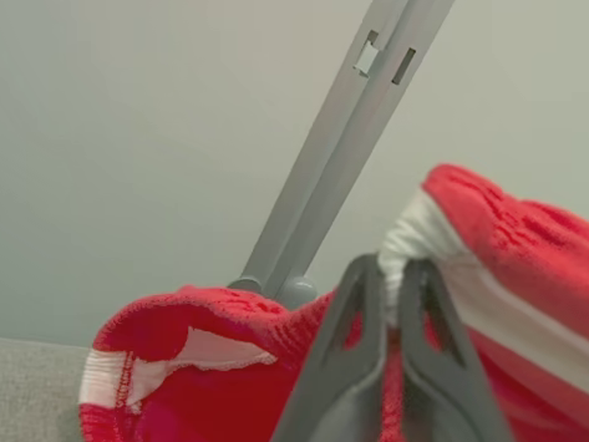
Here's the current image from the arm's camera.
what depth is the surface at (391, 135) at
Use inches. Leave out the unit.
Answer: 22.6
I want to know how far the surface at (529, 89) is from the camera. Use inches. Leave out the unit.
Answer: 22.9
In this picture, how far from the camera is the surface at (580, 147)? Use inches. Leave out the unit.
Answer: 24.9
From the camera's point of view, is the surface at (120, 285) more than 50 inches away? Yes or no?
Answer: no
